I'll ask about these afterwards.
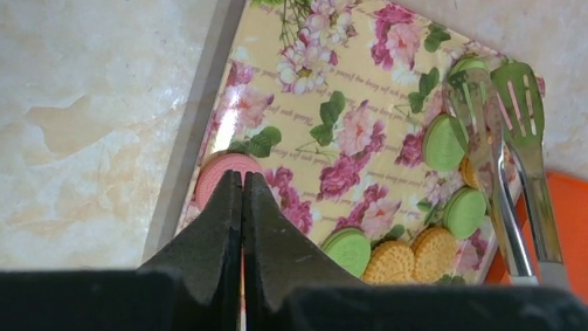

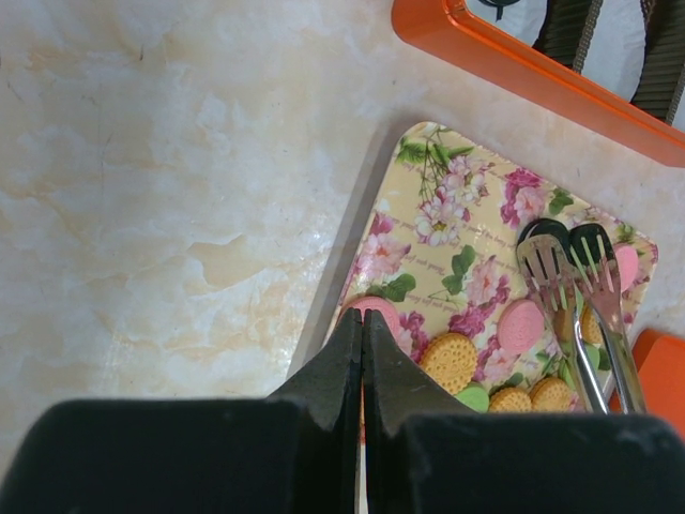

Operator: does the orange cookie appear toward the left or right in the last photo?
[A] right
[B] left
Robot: A
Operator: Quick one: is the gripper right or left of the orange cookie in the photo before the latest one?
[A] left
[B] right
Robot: A
